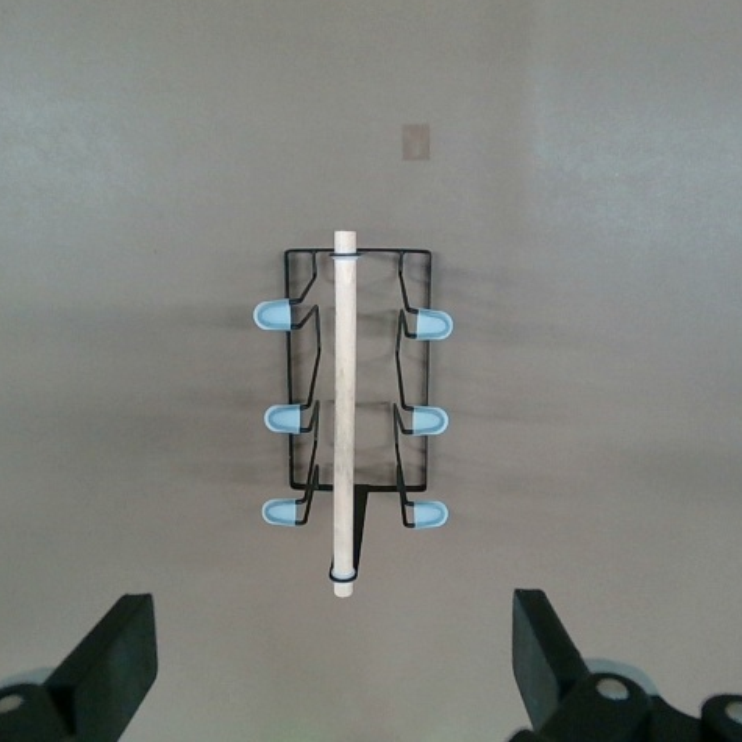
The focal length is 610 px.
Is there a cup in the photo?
No, there is no cup in view.

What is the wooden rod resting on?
A black wire rack.

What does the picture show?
A light wooden rod lies along a black wire rack with light blue tips on a plain greyish surface, with dark gripper fingers at the bottom edge.

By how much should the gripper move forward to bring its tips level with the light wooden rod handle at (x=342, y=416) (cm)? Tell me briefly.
23.7 cm forward.

